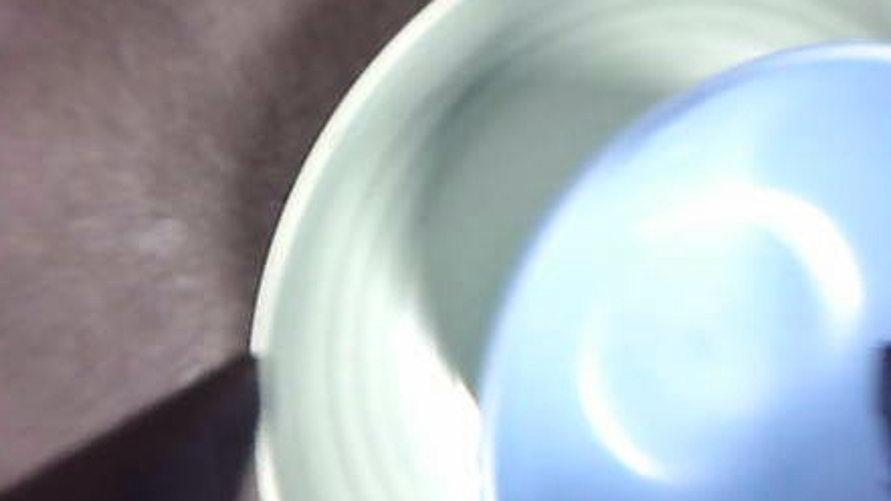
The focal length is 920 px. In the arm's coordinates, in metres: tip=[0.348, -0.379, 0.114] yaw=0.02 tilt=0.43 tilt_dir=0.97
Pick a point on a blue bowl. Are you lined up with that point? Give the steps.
Blue bowl: pixel (831, 203)
Spot straight below the gripper: (485, 284)
Offset right in the picture ≈ 0.084 m
Offset up in the picture ≈ 0.015 m
Picture right, in the arm's axes = (cos(yaw), sin(yaw)) = (cos(0.02), sin(0.02)) = (1.000, 0.020)
Picture up, in the arm's axes = (-sin(yaw), cos(yaw)) = (-0.020, 1.000)
Move = offset right * picture right + offset up * picture up = 0.084 * (1.000, 0.020) + 0.015 * (-0.020, 1.000) = (0.084, 0.017) m
Target = tip + move = (0.348, -0.379) + (0.084, 0.017) = (0.432, -0.362) m
Distance to move = sqrt(0.084^2 + 0.017^2) = 0.086 m
Lined up (within 0.02 m)? 0.086 >= 0.02, so no
